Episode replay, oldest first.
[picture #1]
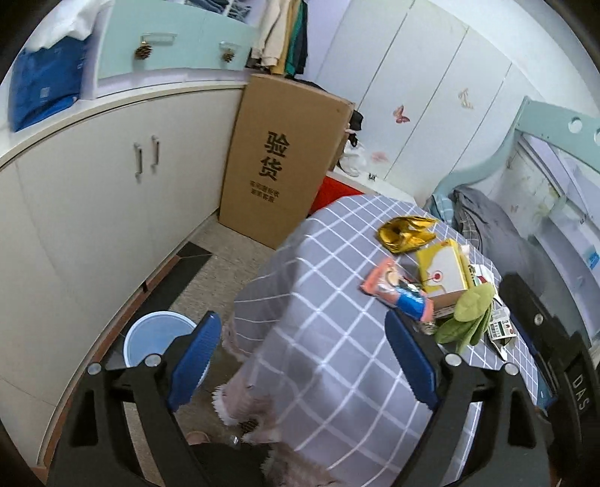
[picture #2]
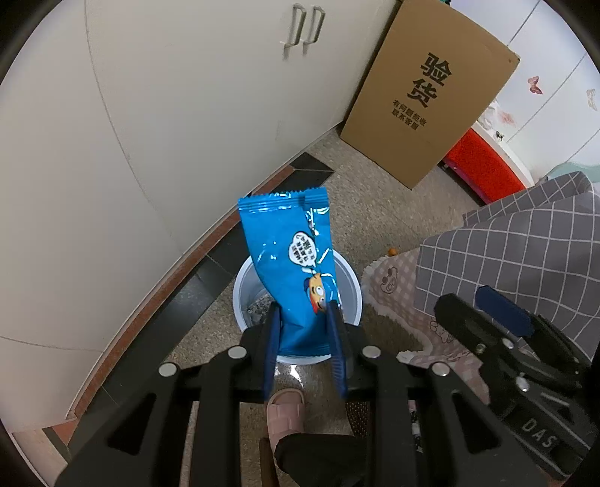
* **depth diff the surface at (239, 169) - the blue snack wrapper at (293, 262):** 42.5cm
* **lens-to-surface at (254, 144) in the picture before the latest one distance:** 91.8cm
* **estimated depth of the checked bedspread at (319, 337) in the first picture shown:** 18.4cm
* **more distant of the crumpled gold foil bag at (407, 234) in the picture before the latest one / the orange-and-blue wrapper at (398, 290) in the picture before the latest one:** the crumpled gold foil bag
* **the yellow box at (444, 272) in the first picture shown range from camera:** 24.2cm
